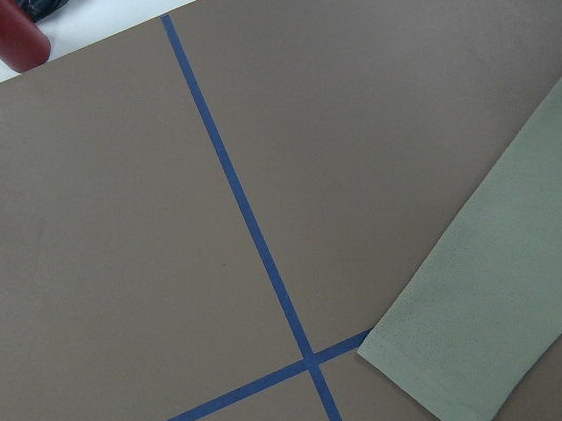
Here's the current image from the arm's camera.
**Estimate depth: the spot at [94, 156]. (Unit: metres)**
about 0.501 metres

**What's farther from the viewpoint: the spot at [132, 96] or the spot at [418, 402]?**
the spot at [132, 96]

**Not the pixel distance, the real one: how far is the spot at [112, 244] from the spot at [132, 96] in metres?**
about 0.159 metres

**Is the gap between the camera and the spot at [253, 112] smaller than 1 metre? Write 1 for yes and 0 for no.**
1

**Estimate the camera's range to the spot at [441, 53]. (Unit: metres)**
about 0.499 metres

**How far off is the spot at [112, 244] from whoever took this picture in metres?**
about 0.475 metres

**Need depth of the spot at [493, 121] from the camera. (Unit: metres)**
about 0.476 metres

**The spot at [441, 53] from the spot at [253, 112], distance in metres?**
about 0.203 metres

